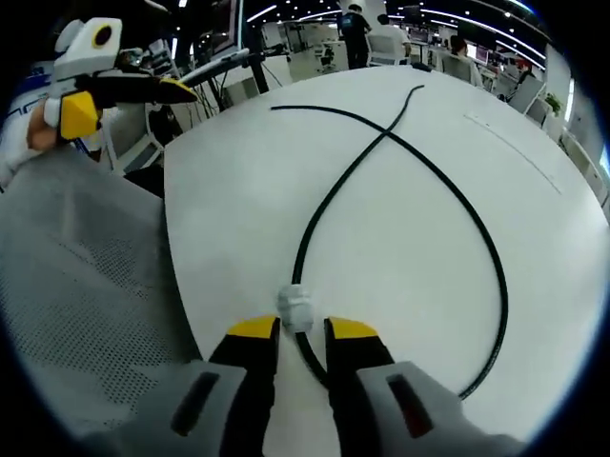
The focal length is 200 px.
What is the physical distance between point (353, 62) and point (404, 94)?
345.9cm

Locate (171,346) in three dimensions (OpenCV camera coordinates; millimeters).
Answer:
(-119, 104, 128)

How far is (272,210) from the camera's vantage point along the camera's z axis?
19.6 cm

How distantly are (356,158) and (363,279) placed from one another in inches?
5.56

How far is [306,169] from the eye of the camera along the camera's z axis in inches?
8.87

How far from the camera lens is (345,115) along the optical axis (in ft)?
0.991

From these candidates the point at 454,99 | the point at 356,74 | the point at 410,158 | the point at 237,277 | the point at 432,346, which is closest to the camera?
the point at 432,346

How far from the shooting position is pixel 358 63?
2469mm

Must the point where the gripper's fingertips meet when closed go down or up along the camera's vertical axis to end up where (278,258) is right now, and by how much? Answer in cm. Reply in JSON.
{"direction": "up", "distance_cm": 3.8}

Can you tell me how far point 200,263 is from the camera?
0.173m

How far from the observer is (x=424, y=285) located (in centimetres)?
12.9

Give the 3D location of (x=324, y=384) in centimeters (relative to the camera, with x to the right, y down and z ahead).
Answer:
(1.3, 9.9, 10.1)

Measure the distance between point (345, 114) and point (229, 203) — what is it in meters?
0.245

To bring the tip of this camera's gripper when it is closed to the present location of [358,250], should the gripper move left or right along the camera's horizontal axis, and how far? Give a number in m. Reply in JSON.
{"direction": "right", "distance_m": 0.039}

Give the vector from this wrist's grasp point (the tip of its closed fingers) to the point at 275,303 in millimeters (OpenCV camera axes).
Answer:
(-25, -7, 16)

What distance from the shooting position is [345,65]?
3.010 meters

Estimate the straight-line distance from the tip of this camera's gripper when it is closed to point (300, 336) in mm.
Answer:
13

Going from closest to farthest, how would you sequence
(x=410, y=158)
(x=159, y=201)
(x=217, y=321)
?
(x=217, y=321) < (x=410, y=158) < (x=159, y=201)

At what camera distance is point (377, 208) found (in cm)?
17.7

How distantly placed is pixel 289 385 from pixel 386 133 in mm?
300

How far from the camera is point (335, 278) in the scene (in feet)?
0.479

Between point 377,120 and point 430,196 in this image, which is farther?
point 377,120

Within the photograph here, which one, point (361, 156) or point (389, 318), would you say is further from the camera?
point (361, 156)

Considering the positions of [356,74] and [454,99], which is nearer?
[454,99]

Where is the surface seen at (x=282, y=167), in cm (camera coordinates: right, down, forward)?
(-2.7, -7.7, 23.6)

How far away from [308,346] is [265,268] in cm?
7.1

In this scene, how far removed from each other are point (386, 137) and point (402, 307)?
0.227 metres
